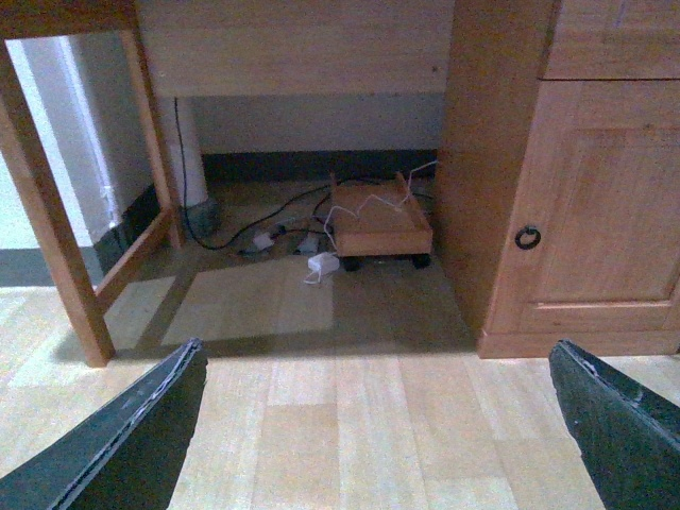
sensor-to-cabinet door at x=605, y=202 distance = 0.680 m
nearer of pixel x=279, y=371 and pixel x=234, y=435 = pixel x=234, y=435
lens-to-pixel x=523, y=115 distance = 0.651 m
farther from lens, pixel x=198, y=292 or pixel x=1, y=119 = pixel x=198, y=292
camera depth of pixel x=56, y=329 = 0.930 m
lens-to-pixel x=376, y=289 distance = 1.067 m
Euclidean distance pixel x=1, y=119 to the cabinet door at x=605, y=202 = 0.924 m
